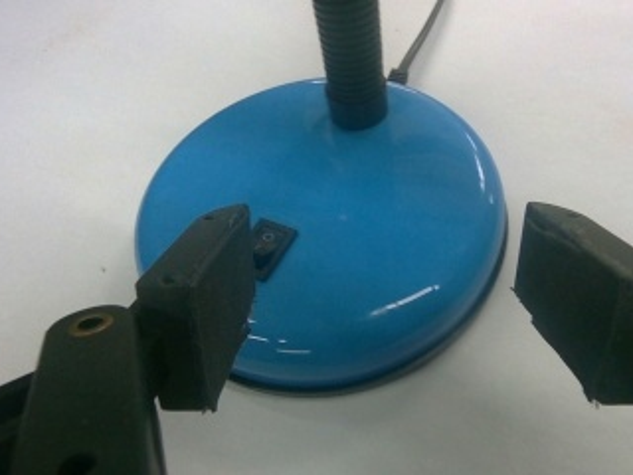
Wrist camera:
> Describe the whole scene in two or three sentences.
A round, glossy blue lamp-like base with a black switch and a dark ribbed neck stands on a white surface. A dark cord runs from behind the base. Two dark gripper fingers reach in from the left and right edges of the view.
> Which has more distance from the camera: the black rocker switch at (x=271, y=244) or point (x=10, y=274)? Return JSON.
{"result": "point (x=10, y=274)"}
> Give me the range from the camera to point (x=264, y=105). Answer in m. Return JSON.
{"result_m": 0.185}
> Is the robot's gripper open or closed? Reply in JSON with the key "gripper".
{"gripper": "open"}
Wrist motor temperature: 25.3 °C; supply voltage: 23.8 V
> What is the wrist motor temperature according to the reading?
The wrist motor temperature is 25.3 °C.
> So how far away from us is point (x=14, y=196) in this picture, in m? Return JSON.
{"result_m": 0.212}
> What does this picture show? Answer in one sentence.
It shows a robot gripper's dark fingers in front of a shiny blue round base with a ribbed black neck on a white surface.
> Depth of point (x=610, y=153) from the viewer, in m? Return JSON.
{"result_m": 0.174}
